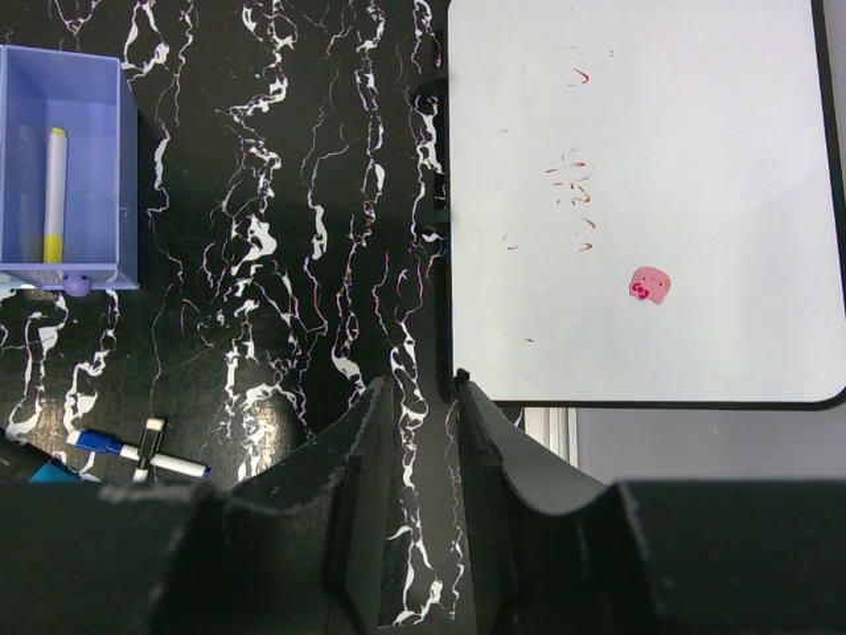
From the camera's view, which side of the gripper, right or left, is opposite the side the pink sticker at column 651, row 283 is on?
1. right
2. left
2
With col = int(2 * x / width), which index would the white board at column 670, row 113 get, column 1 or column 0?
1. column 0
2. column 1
2
